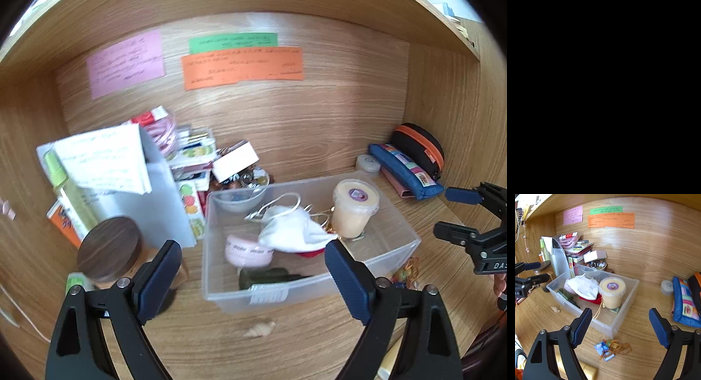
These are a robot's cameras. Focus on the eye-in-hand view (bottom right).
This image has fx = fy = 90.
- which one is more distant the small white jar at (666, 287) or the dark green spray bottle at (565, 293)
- The small white jar.
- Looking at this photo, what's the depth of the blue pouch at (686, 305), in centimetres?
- Approximately 20.4 centimetres.
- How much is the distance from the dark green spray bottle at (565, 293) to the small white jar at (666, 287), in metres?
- Approximately 0.358 metres.
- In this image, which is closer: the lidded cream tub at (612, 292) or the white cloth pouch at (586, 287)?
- The lidded cream tub.
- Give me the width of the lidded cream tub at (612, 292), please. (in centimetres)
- Approximately 6.1 centimetres.
